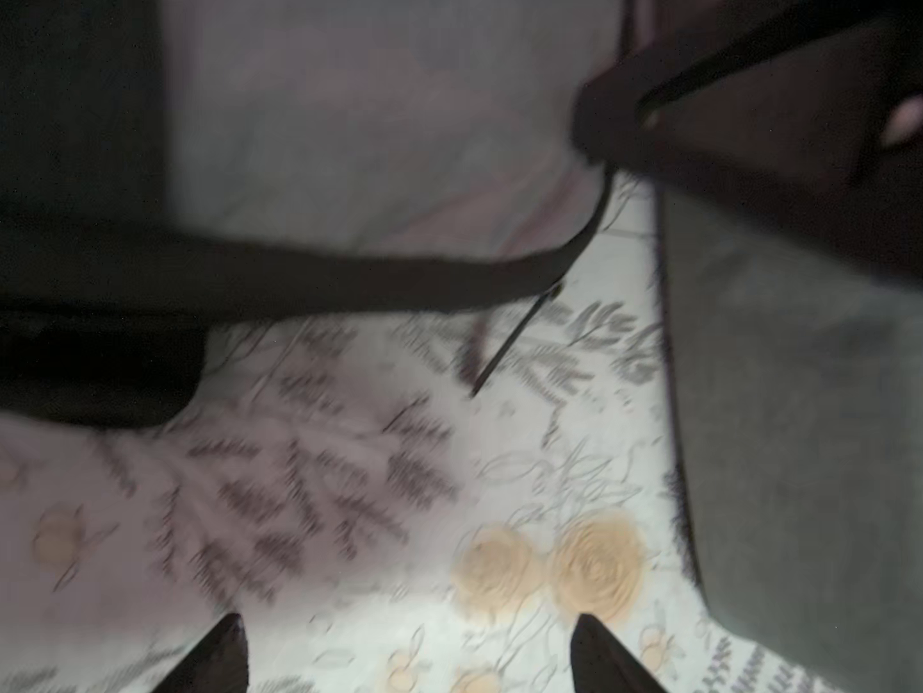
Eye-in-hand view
what's the forward distance to the grey fabric at (828, 511) from the fingertips along the tool axis
Use inches. Answer: 0.9 inches
How far should the hand move laterally to line up with the grey fabric at (828, 511)? Use inches. Answer: 4.2 inches right
In the wrist-mounted camera's picture, how far above or below the tool's aim does the grey fabric at (828, 511) appear? Use inches. Answer: 0.3 inches up
